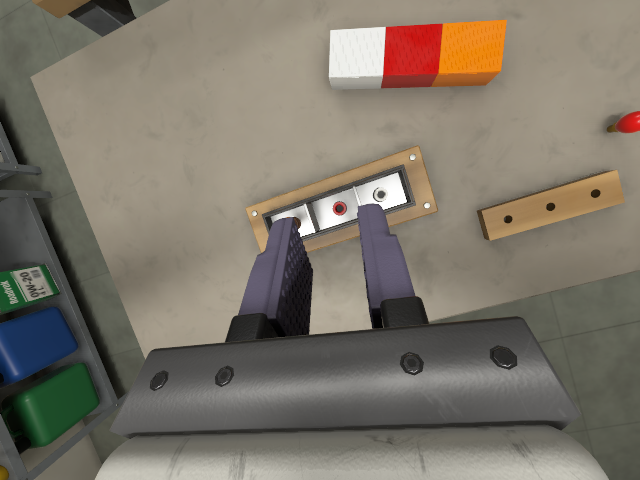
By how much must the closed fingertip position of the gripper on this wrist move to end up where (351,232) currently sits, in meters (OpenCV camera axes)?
(0.042, -0.012, 0.284)

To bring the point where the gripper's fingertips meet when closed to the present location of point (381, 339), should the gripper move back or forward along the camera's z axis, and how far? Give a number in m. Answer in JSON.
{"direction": "back", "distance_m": 0.069}

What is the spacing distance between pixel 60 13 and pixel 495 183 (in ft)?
2.360

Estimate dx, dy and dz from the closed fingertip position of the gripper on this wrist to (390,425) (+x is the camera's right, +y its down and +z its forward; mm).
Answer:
(7, 34, -79)

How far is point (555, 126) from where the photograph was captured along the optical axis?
37.4cm

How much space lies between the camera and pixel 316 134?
16.64 inches

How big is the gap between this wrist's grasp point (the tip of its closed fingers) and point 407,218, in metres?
0.298

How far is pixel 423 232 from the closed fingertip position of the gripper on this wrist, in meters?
0.326

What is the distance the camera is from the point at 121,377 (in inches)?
60.47

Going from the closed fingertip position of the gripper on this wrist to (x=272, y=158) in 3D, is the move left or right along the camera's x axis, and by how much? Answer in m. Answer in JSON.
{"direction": "left", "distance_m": 0.083}

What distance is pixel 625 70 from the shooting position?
0.354 meters

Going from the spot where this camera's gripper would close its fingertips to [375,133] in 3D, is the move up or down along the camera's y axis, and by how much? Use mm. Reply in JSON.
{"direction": "up", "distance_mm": 162}

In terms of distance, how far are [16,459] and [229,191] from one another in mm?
1488

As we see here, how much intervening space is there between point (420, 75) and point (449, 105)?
0.068 meters

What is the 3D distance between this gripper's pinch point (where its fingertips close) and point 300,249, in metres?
0.017

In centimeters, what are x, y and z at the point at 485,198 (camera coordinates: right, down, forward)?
(24.4, -6.1, 39.9)

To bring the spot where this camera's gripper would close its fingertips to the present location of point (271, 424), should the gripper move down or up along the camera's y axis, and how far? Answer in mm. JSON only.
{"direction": "down", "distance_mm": 36}

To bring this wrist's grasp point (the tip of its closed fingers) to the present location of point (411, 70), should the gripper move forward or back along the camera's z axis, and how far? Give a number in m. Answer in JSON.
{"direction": "forward", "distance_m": 0.222}

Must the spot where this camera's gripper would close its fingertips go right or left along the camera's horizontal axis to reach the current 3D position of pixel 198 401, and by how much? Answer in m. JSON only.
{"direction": "left", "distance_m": 0.034}

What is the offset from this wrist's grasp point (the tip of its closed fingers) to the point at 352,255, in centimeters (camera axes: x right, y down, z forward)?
(4.6, 2.4, 30.9)
